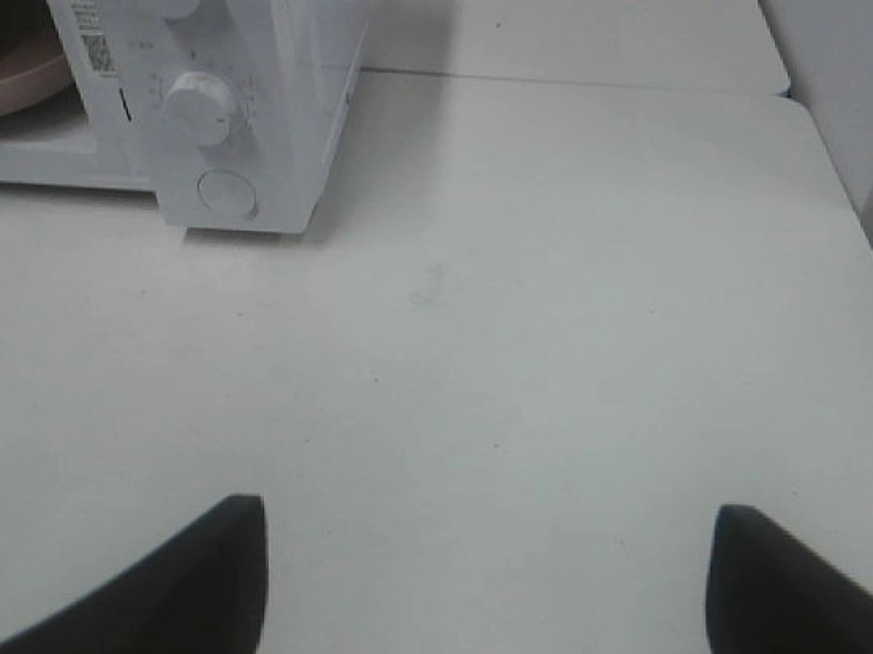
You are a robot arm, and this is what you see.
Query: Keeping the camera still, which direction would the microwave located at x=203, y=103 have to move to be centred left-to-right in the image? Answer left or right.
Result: Right.
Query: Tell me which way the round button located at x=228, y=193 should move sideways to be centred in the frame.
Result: Right.
